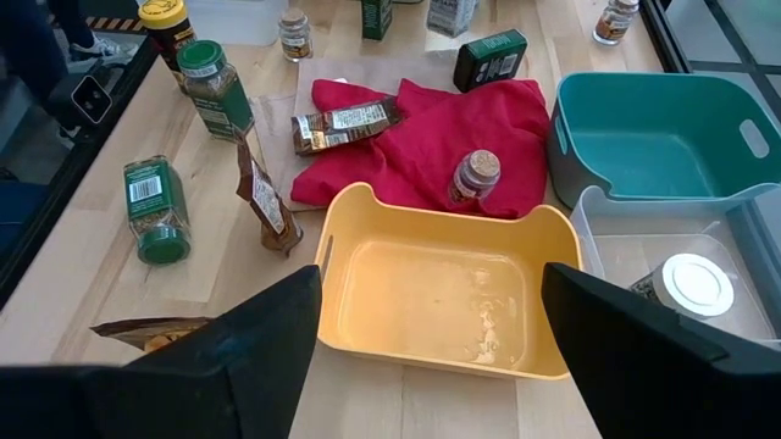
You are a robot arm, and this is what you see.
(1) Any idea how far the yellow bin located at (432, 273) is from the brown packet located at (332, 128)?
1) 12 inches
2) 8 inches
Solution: 2)
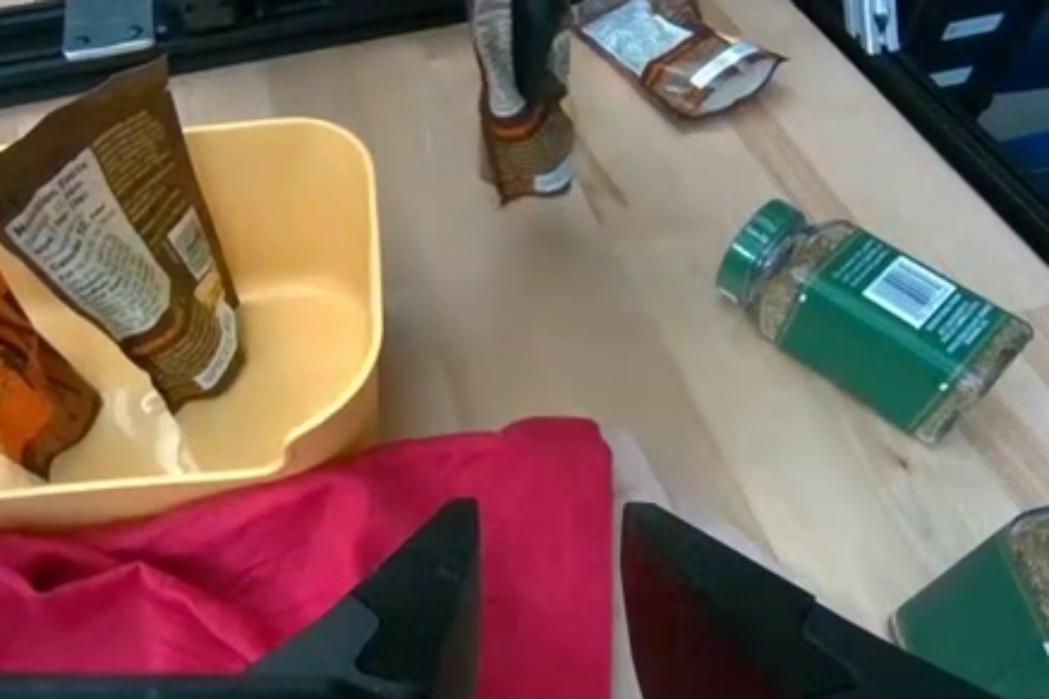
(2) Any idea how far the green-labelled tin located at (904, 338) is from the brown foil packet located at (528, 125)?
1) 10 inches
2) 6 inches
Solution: 2)
